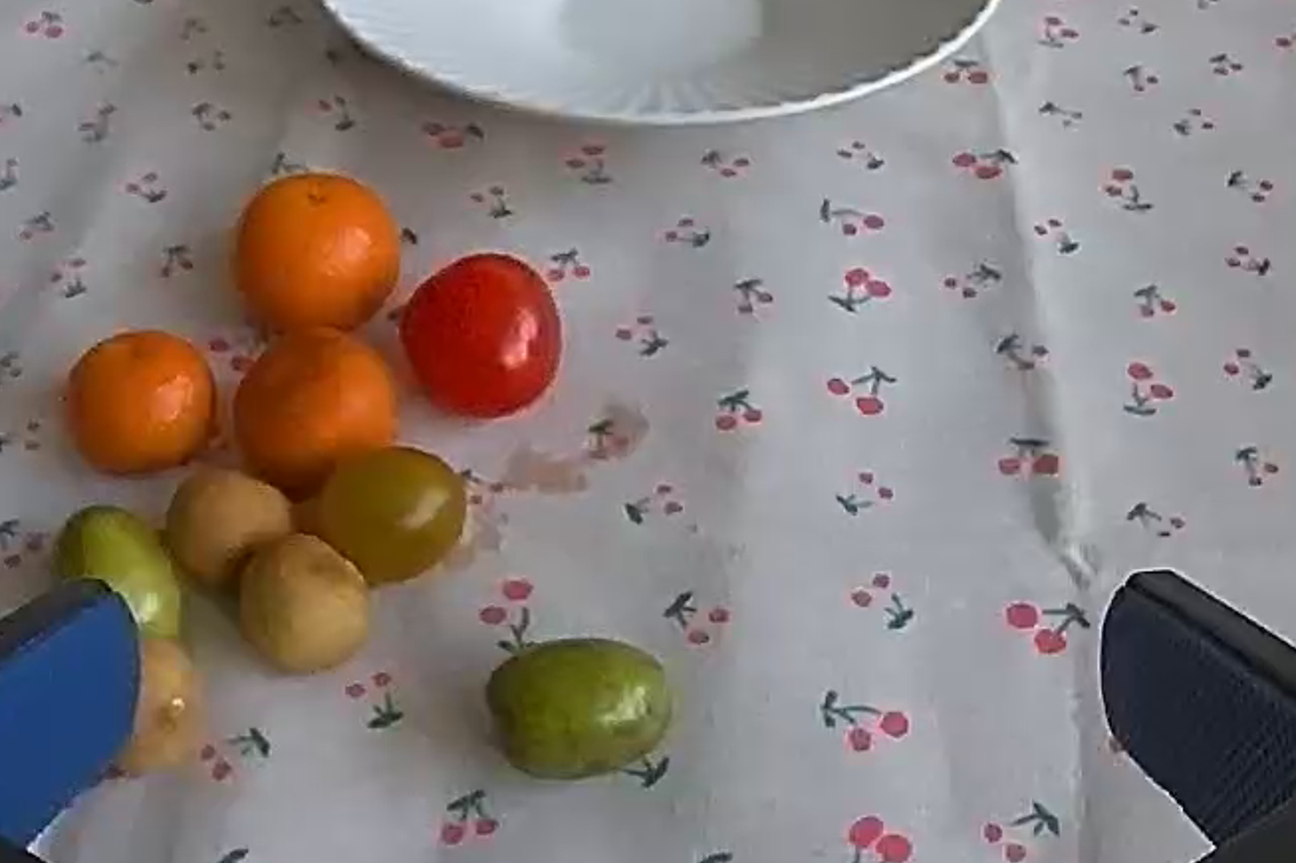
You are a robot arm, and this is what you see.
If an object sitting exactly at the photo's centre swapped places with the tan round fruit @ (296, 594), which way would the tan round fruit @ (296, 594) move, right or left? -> Right
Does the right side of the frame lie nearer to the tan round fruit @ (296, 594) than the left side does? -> No
